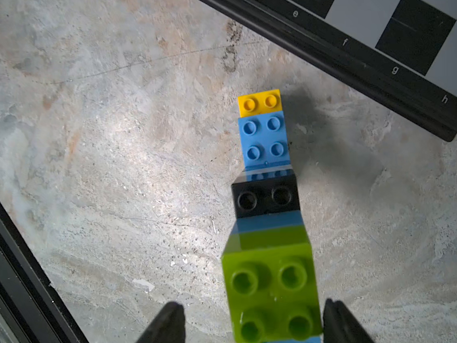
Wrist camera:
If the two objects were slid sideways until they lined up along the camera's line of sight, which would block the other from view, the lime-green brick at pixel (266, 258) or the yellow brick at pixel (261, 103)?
The lime-green brick
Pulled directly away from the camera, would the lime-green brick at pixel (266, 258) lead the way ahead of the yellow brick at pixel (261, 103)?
No
